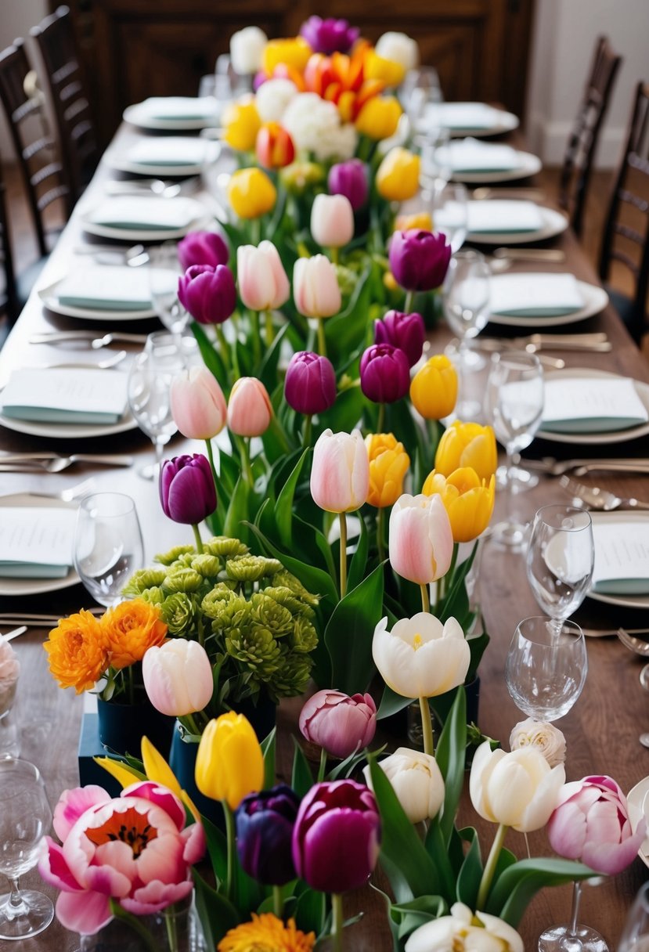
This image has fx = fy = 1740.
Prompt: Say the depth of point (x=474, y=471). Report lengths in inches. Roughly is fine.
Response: Approximately 61in.

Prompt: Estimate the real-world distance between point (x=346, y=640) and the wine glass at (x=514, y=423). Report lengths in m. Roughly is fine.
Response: Approximately 0.48m.

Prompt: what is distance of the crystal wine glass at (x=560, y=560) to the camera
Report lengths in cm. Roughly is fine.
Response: Approximately 165cm.

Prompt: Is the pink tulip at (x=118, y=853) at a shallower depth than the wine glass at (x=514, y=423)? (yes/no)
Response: Yes.

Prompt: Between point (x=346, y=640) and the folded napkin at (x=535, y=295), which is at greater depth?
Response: The folded napkin at (x=535, y=295).

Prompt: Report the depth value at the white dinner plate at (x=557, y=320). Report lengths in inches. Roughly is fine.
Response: Approximately 95in.

